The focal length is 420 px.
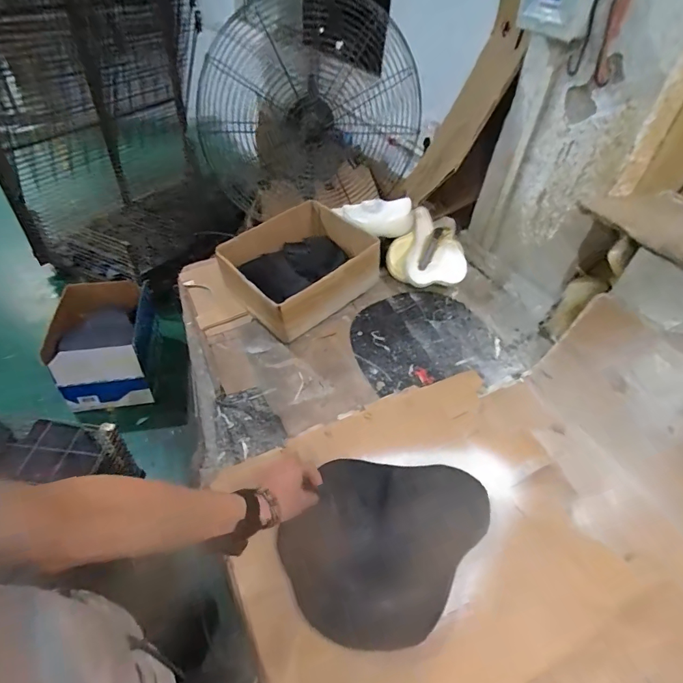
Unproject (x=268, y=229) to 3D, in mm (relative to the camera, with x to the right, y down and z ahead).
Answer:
(-199, -301, 1134)

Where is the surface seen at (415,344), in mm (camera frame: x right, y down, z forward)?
(180, 7, 1036)

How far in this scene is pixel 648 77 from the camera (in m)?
0.787

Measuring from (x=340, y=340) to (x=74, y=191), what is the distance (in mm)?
2225

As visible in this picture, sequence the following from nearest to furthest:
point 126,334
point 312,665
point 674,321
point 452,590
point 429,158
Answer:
point 312,665 < point 452,590 < point 674,321 < point 429,158 < point 126,334

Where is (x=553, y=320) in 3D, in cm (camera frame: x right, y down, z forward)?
(53.0, -5.3, 106.9)

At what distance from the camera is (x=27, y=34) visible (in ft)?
6.493

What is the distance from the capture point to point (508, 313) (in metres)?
1.119

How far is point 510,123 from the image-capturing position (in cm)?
107.3

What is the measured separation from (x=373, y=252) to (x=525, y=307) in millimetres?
444

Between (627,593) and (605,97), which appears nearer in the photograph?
(627,593)

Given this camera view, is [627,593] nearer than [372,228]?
Yes

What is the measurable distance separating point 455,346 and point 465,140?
0.794 metres

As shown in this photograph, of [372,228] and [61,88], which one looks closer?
[372,228]

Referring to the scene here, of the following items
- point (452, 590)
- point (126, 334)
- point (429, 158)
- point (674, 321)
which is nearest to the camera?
point (452, 590)

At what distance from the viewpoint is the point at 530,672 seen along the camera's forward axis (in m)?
0.570

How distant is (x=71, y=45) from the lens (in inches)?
77.45

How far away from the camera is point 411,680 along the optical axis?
21.71 inches

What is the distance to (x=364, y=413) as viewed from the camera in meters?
0.877

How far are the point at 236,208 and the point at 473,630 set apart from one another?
249.2 cm

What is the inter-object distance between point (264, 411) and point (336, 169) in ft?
5.354

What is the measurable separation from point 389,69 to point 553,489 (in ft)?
3.978

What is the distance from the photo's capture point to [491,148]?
3.842ft
